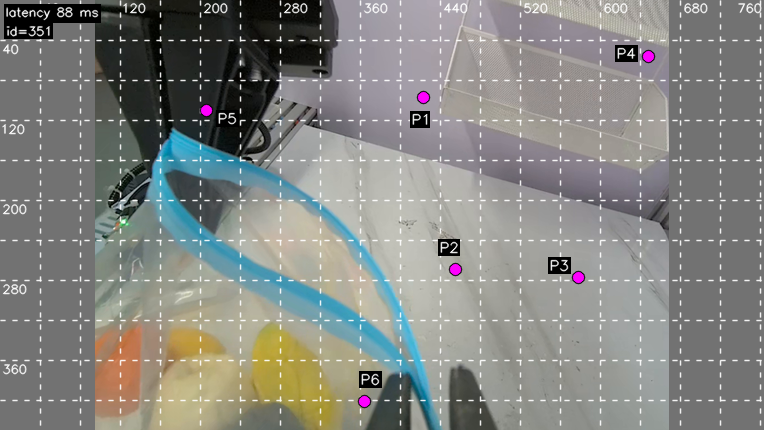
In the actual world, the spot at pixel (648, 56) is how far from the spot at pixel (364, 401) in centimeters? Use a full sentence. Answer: The spot at pixel (364, 401) lies at a distance from the spot at pixel (648, 56) of about 66.6 cm.
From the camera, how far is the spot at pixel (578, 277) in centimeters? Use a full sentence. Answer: The spot at pixel (578, 277) lies at roughly 54.4 cm from the camera.
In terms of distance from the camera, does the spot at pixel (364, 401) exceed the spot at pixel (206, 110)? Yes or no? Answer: no
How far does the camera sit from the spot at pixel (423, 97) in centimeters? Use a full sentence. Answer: The distance from the camera to the spot at pixel (423, 97) is 67.6 cm.
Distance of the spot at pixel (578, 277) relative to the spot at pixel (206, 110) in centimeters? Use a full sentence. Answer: The direct distance between the spot at pixel (206, 110) and the spot at pixel (578, 277) works out to 55.4 cm.
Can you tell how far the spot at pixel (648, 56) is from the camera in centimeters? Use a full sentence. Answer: The picture puts the spot at pixel (648, 56) at a depth of 52.9 cm.
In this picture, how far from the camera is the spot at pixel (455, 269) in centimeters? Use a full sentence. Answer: The range from the camera to the spot at pixel (455, 269) is 52.6 cm.
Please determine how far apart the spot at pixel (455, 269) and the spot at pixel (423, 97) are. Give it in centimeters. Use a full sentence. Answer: Going straight from the spot at pixel (455, 269) to the spot at pixel (423, 97) covers 31.3 cm.
